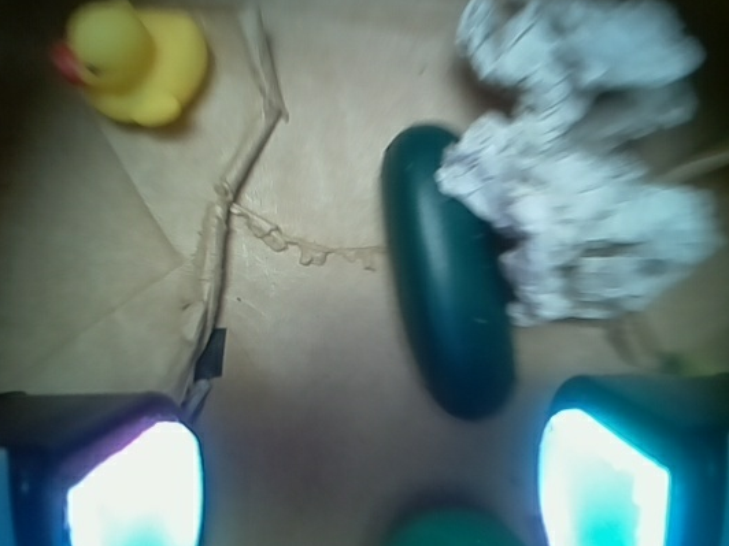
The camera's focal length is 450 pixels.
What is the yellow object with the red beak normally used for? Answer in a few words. Playing with in the bath
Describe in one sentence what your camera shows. A yellow toy duck, a long dark green object with rounded ends, some white paper-like material and part of another green object lie on a tan surface, with your two brightly lit gripper fingers at the bottom corners.
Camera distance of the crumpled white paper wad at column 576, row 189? 8.4 centimetres.
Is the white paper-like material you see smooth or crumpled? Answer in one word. Crumpled
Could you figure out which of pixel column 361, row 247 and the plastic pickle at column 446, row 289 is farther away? Pixel column 361, row 247.
